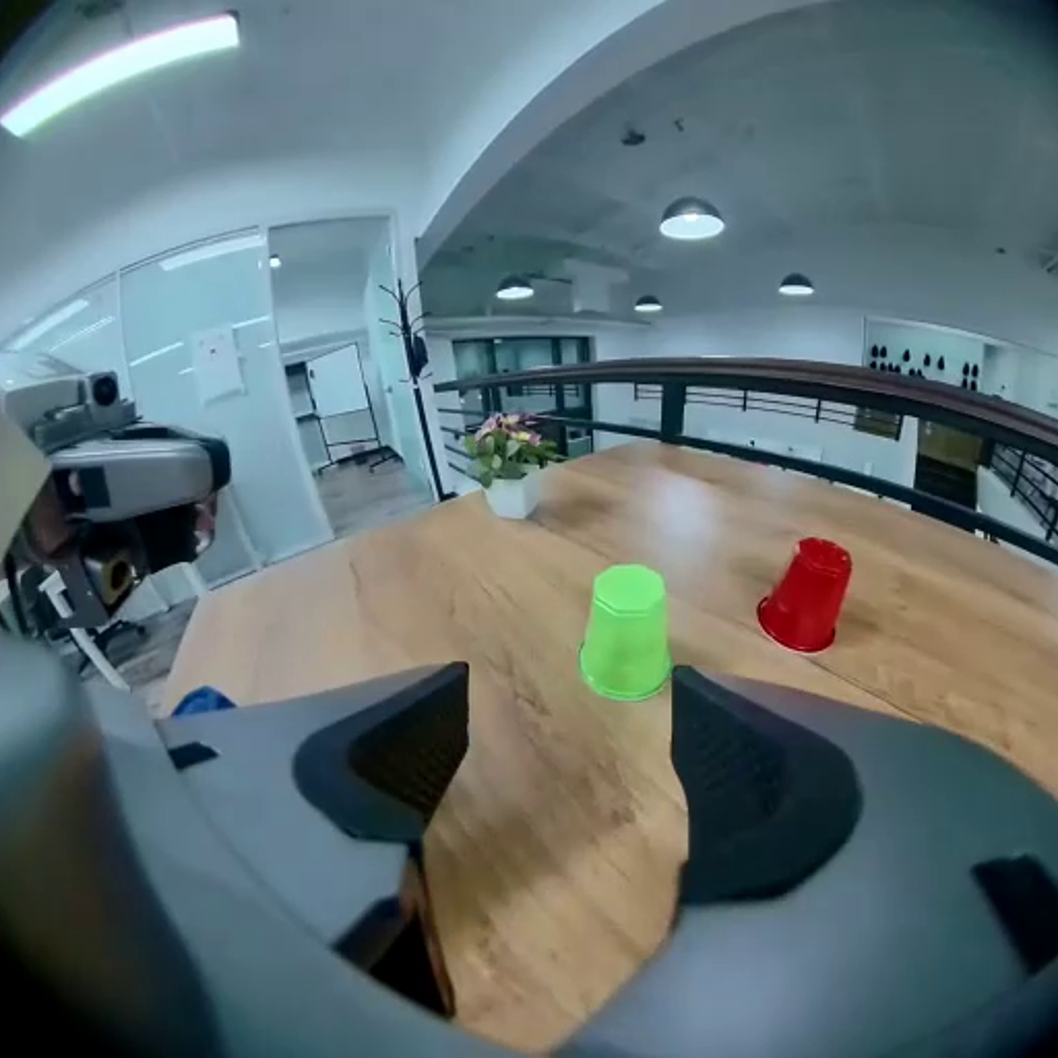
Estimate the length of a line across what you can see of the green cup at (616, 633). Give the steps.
Physical size ≈ 5.3 cm
Endpoints: (585, 633), (666, 633)
Apparent size = 666 - 585 = 81 px
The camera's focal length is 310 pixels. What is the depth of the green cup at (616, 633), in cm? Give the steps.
Distance = focal length · physical size / apparent size = 310 · 5.3 / 81 = 20.3 cm
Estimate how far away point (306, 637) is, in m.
0.258
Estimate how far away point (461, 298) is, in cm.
421.1
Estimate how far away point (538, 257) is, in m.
4.219
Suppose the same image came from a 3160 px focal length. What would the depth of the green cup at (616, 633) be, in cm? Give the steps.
Distance = focal length · physical size / apparent size = 3160 · 5.3 / 81 = 206.8 cm
